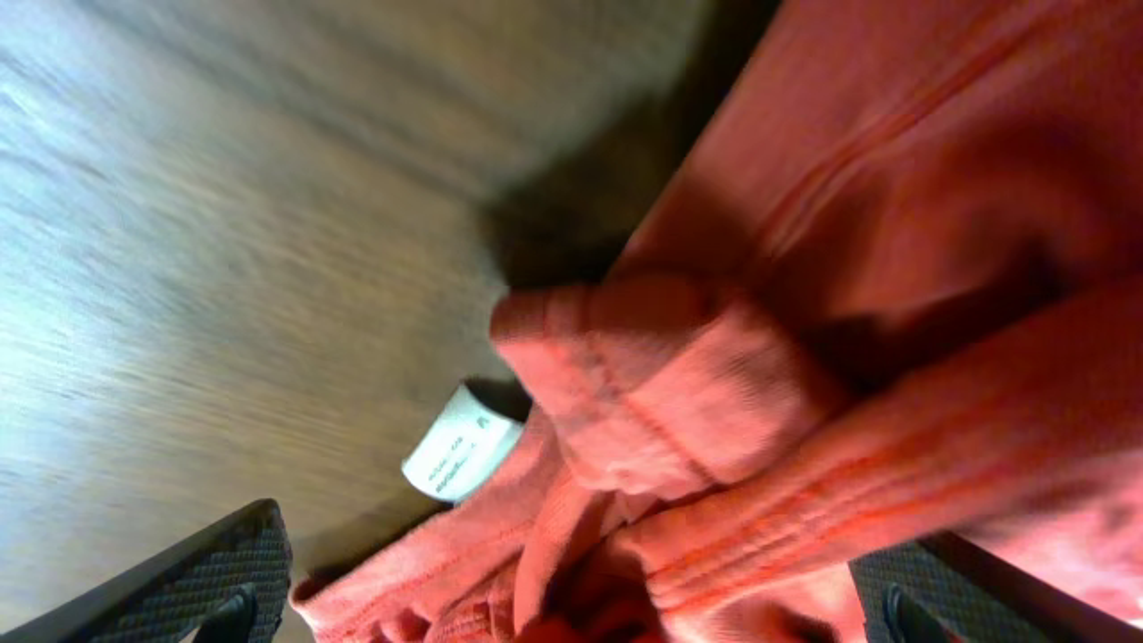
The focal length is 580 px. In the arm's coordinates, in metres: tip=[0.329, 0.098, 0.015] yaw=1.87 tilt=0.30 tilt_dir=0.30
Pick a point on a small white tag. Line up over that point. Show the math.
Small white tag: pixel (467, 445)
Going straight down, the gripper lands at: (569, 469)
Offset right in the image ~ -0.021 m
Offset up in the image ~ -0.008 m, after correcting for the viewing angle (in raw pixels, the point is above the landing spot)
Image right, in the arm's axes = (cos(yaw), sin(yaw)) = (cos(1.87), sin(1.87)) = (-0.295, 0.956)
Image up, in the arm's axes = (-sin(yaw), cos(yaw)) = (-0.956, -0.295)
Move = offset right * image right + offset up * image up = -0.021 * (-0.295, 0.956) + (-0.008) * (-0.956, -0.295) = (0.014, -0.018) m
New position = tip + move = (0.329, 0.098) + (0.014, -0.018) = (0.343, 0.080) m
Length of the move = sqrt(0.014**2 + (-0.018)**2) = 0.023 m
Lined up before the move (within 0.02 m)? 0.023 >= 0.02, so no
